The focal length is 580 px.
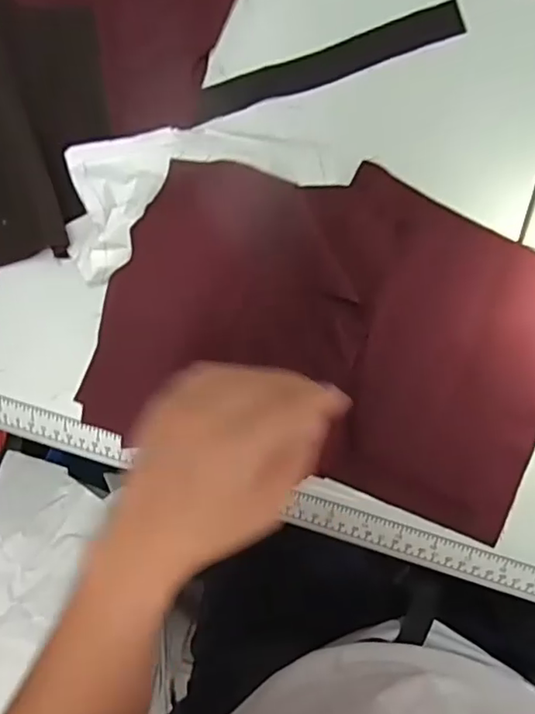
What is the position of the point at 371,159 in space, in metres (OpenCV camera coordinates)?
(0.075, -0.134, 0.448)

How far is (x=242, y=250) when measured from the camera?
0.411 m

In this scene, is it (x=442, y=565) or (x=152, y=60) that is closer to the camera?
(x=442, y=565)

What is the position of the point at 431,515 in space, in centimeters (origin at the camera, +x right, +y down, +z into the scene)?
(11.3, 11.2, 38.2)

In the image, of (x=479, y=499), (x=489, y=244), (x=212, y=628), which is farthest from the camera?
(x=212, y=628)

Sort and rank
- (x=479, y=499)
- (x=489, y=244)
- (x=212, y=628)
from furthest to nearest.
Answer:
1. (x=212, y=628)
2. (x=489, y=244)
3. (x=479, y=499)

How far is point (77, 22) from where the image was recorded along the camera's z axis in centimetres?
45.8

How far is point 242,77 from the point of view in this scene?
1.527 ft

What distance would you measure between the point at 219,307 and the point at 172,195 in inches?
3.35

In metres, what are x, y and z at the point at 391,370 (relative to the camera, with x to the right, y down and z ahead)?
(0.085, 0.014, 0.398)

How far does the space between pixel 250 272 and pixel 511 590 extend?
29.0cm

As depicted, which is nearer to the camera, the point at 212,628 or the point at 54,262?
the point at 54,262

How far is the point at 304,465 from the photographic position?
31.1 centimetres

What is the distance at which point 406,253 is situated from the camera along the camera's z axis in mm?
420

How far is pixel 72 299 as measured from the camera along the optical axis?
42.9 centimetres

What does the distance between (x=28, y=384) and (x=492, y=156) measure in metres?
0.374

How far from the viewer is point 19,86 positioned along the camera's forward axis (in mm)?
425

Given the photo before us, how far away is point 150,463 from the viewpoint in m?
0.302

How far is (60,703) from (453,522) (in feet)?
0.889

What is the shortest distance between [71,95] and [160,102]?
0.060 metres

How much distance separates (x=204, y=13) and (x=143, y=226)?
16.4cm

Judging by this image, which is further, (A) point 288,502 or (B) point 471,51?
(B) point 471,51

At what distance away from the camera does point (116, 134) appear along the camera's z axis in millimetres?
444
